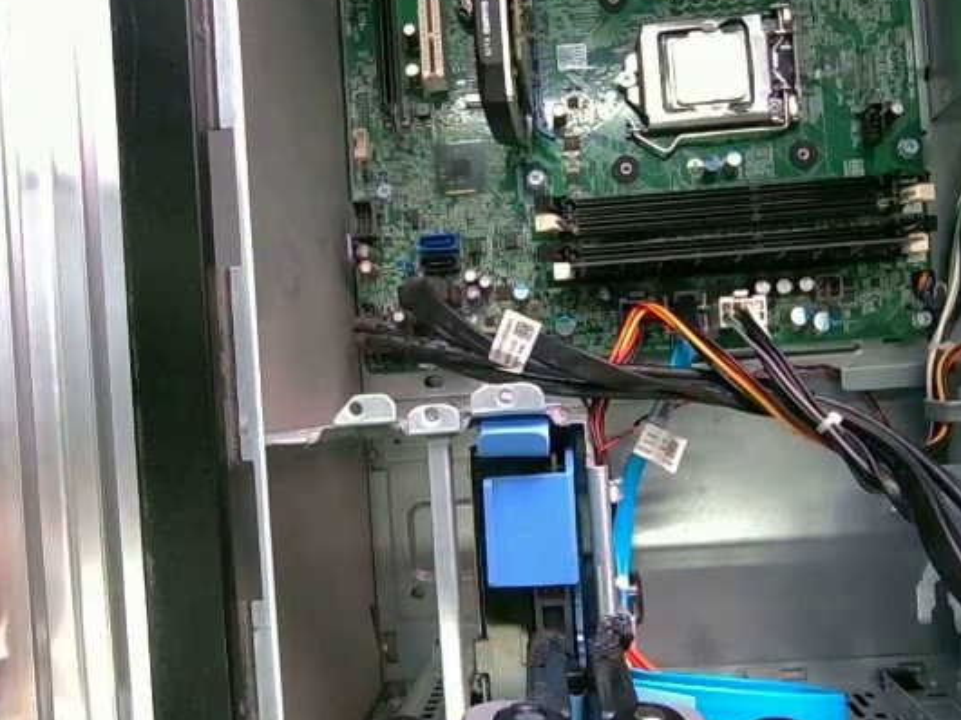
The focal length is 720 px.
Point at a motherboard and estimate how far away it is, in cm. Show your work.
Location: (594, 129)
Edges: (350, 148), (922, 148)
Apparent span = 922 - 350 = 572 px
Real span: about 24.3 cm
Depth = focal length * real span / apparent span = 720 * 24.3 / 572 = 30.6 cm
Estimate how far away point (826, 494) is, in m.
0.317
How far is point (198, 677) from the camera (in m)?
0.155
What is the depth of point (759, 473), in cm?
31.9
